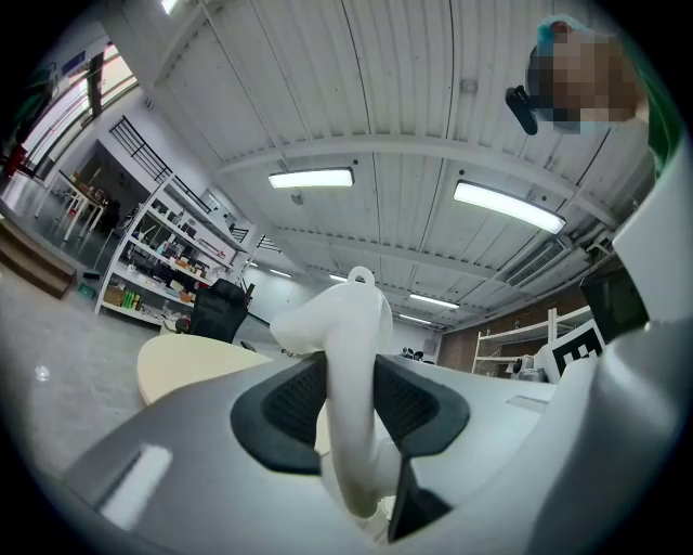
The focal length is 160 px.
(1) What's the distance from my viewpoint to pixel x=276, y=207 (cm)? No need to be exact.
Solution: 304 cm.
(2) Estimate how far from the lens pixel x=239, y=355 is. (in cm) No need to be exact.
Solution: 90 cm.
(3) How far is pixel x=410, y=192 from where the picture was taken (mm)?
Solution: 1776 mm.
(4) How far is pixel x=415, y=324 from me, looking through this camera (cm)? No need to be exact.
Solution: 571 cm.
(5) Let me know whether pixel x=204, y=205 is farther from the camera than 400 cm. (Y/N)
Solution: Y.
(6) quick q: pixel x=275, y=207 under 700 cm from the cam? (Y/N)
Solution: Y.
